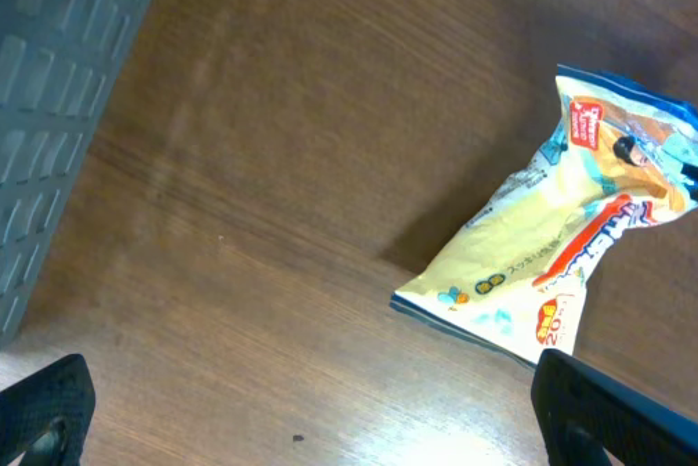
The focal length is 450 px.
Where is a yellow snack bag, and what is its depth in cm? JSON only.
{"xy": [636, 161], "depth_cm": 23.4}
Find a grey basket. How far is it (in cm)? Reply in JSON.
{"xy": [3, 39], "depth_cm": 15.8}
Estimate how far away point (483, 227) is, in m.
0.300
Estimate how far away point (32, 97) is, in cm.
19.1
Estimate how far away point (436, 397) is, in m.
0.335
